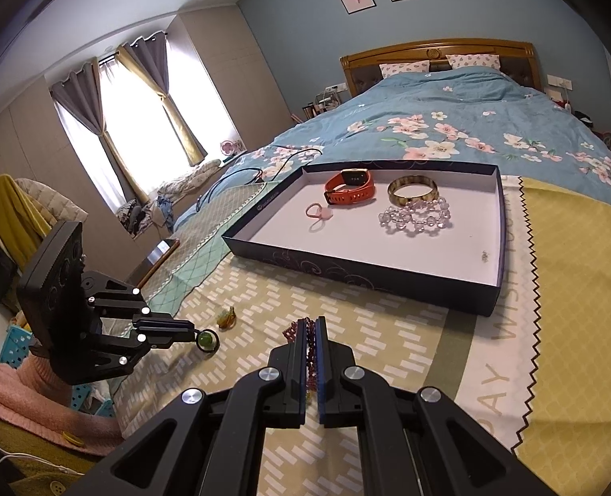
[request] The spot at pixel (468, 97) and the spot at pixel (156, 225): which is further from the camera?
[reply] spot at pixel (156, 225)
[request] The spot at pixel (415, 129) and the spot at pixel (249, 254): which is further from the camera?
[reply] spot at pixel (415, 129)
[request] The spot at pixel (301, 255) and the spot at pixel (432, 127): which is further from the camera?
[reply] spot at pixel (432, 127)
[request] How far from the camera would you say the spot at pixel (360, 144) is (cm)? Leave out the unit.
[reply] 59.7
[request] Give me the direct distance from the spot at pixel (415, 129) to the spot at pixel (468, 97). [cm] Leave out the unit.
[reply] 88.2
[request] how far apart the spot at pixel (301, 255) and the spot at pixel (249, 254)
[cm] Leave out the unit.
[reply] 9.4
